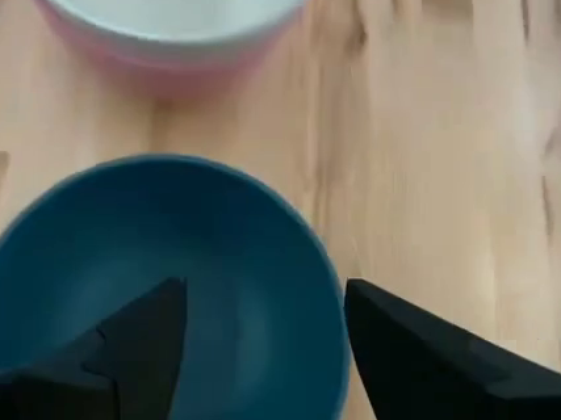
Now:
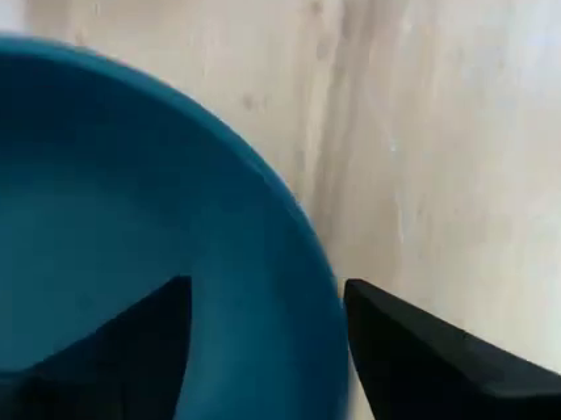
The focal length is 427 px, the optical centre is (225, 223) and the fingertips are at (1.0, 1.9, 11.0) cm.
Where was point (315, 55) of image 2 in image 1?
[303, 189]
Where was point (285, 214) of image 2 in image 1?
[300, 232]
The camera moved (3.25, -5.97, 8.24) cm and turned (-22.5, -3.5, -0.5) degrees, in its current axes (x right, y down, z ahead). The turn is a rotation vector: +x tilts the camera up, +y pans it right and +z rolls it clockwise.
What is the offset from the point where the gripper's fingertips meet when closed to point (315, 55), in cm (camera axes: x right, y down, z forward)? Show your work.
In image 1: (303, 189)
Lens distortion: small
With the camera's turn undone = (303, 189) rotated by (22.5, 3.5, 0.5) degrees = (343, 4)
Parallax in y = 4 - 55 = -51 px
Pixels from centre = 4 - 223 = -219 px
Depth = (focal length * move down - pixels from centre * move ahead) / parallax = (427 * (-5.97) - (-219) * 8.24) / (-51) = (-2549.19 - (-1804.56)) / (-51) = -744.63 / (-51) = 14.6 cm
Right of the camera = (x - centre x) * depth / focal length = (315 - 225) * 14.6 / 427 = 3.1 cm
Down from the camera = (y - centre y) * depth / focal length = (55 - 223) * 14.6 / 427 = -5.7 cm
From the fingertips = (right, down, depth) - fingertips = (3.1, -5.7, 14.6) - (1.0, 1.9, 11.0) = (2.1, -7.6, 3.6) cm
Would the fingertips close on that exact spot? no
